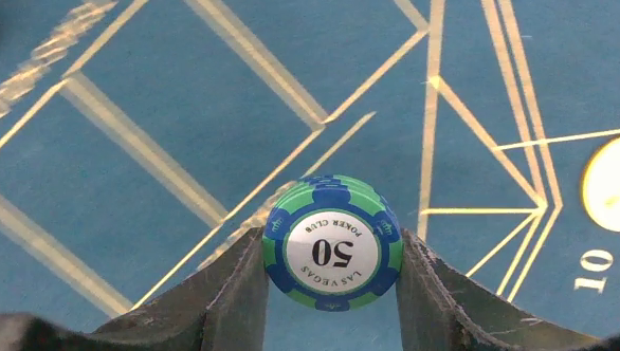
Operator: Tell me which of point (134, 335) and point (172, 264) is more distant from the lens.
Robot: Point (172, 264) is further away.
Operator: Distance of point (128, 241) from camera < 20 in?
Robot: Yes
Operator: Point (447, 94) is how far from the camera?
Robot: 8.0 in, roughly.
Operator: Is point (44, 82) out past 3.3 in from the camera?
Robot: Yes
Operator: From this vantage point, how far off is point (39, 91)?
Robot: Depth: 7.6 in.
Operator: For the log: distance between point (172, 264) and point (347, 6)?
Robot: Looks like 5.4 in.
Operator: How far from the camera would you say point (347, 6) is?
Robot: Approximately 7.6 in.
